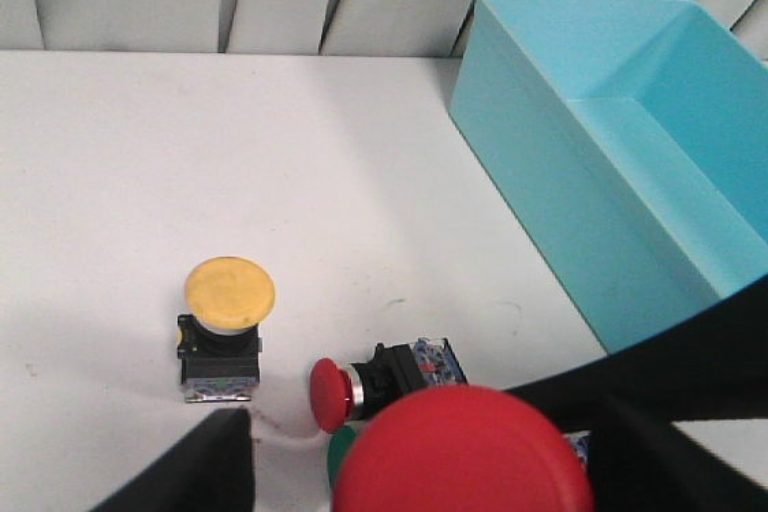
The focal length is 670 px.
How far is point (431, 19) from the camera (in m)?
0.53
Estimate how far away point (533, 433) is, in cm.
10.2
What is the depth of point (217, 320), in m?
0.27
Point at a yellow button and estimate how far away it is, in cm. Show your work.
Location: (228, 290)
Opposite edges: (186, 293), (273, 293)
Apparent span = 273 - 186 = 87 px
True span: about 3.5 cm
Distance = focal length * true span / apparent span = 670 * 3.5 / 87 = 27.0 cm
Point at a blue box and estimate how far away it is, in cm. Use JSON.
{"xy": [651, 154], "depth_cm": 57.5}
